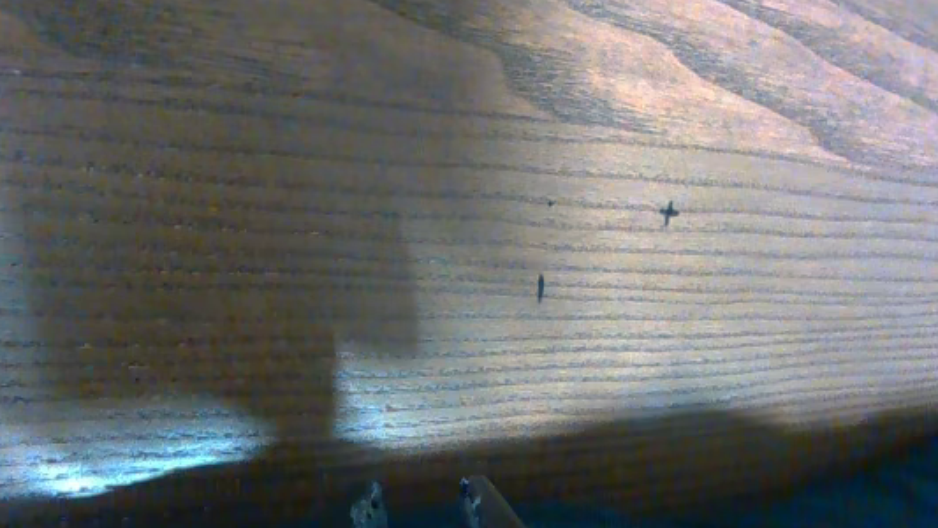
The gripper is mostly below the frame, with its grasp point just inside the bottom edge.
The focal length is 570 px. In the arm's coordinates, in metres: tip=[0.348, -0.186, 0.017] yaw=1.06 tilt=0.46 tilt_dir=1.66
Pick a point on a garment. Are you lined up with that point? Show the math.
Garment: pixel (880, 520)
Where the gripper would land: (367, 439)
Error right in the picture ≈ 0.152 m
Error up in the picture ≈ -0.044 m
Picture right, in the arm's axes = (cos(yaw), sin(yaw)) = (cos(1.06), sin(1.06)) = (0.489, 0.872)
Picture up, in the arm's axes = (-sin(yaw), cos(yaw)) = (-0.872, 0.489)
Move = error right × picture right + error up × picture up = 0.152 × (0.489, 0.872) + (-0.044) × (-0.872, 0.489) = (0.113, 0.111) m
New position = tip + move = (0.348, -0.186) + (0.113, 0.111) = (0.461, -0.075) m
Length of the move = √(0.113² + 0.111²) = 0.158 m
Lined up (within 0.02 m)? 0.158 ≥ 0.02, so no
